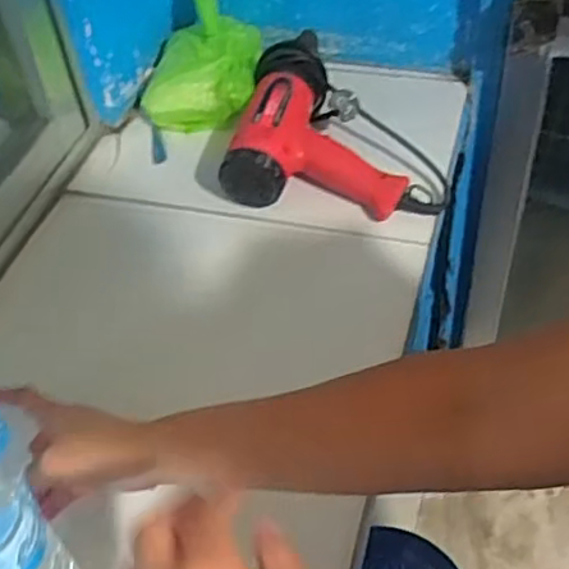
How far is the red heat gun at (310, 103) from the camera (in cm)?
83.7
